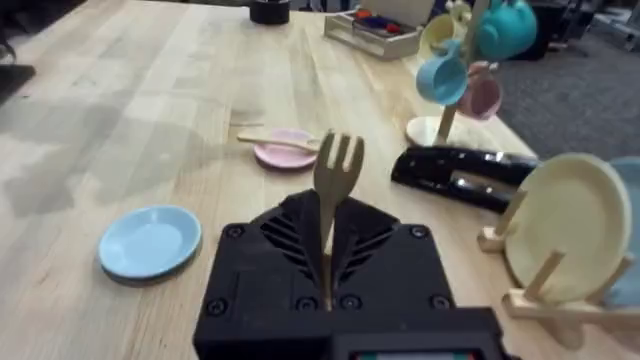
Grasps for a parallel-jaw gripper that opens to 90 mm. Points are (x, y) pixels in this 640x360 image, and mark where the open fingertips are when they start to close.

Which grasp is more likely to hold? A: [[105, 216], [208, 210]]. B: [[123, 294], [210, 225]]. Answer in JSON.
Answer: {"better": "B", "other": "slips"}

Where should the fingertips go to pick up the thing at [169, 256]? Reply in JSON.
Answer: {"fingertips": [[94, 264], [207, 228]]}

